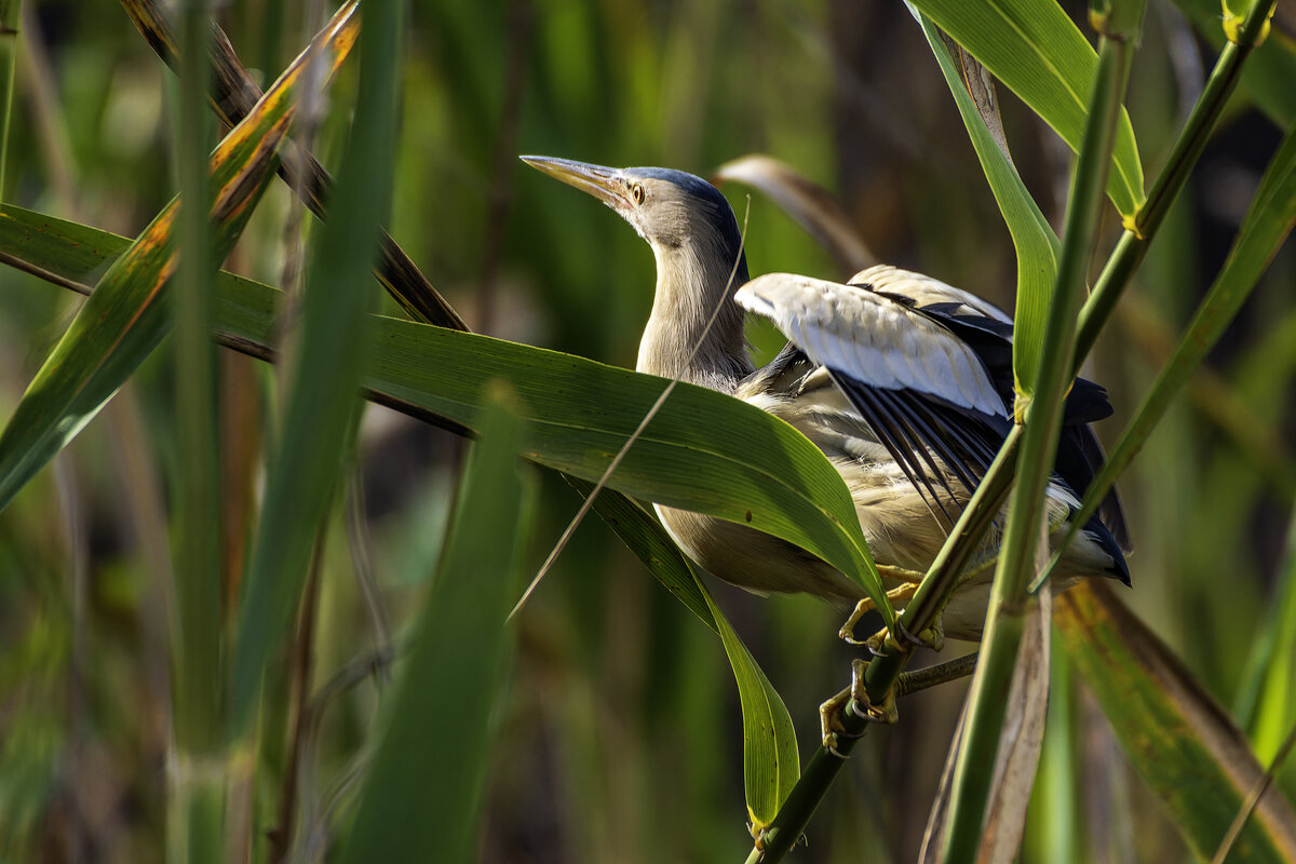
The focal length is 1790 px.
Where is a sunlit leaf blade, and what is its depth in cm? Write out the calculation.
Pixel: (661, 455)
Edges: (377, 338), (855, 517)
Size in pixels = √((855 - 377)² + (517 - 338)²) = 510 px
Actual size ≈ 16.7 cm
Depth = focal length × actual size / size in pixels = 1790 × 16.7 / 510 = 58.6 cm
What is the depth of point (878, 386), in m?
0.720
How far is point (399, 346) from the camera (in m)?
0.569
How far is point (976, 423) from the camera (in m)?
0.740
